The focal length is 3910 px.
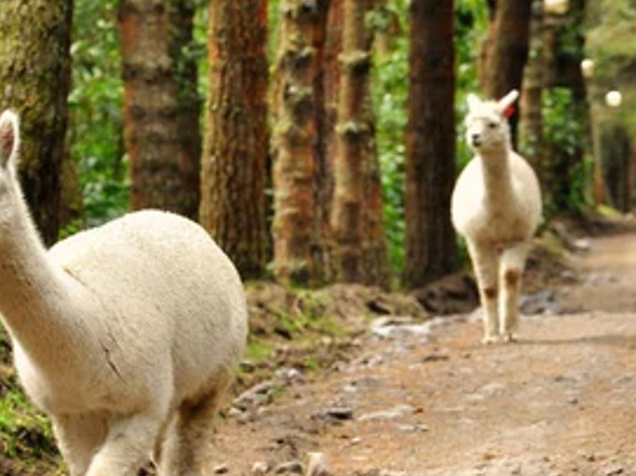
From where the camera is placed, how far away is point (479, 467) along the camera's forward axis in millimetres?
21983

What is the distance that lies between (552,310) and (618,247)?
31117mm

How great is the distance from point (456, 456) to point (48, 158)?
12.3 ft

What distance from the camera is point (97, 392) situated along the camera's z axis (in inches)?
572

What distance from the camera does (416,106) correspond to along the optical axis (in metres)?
47.7

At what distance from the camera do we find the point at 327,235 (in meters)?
44.6

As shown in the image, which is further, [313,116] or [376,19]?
[376,19]

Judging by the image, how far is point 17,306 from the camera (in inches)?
559

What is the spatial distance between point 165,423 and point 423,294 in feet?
97.2

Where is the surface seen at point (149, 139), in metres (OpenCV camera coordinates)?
(-1.44, -0.84, 33.23)

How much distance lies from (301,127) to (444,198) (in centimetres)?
1041

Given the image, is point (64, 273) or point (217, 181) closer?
point (64, 273)

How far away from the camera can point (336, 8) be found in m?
46.8

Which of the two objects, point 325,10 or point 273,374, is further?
point 325,10

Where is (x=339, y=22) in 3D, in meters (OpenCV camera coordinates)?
(0.25, -2.55, 46.24)

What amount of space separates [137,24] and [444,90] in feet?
49.7

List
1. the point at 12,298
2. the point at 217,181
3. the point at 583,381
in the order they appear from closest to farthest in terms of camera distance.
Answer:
the point at 12,298 → the point at 583,381 → the point at 217,181

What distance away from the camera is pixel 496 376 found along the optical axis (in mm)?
29501

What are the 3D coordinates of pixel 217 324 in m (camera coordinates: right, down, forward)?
(-0.42, 0.36, 16.28)

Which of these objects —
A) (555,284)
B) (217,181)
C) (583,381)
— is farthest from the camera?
(555,284)

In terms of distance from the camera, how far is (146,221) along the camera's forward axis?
1676cm

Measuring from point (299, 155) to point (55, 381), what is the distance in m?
22.9

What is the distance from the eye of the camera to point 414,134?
47729 millimetres
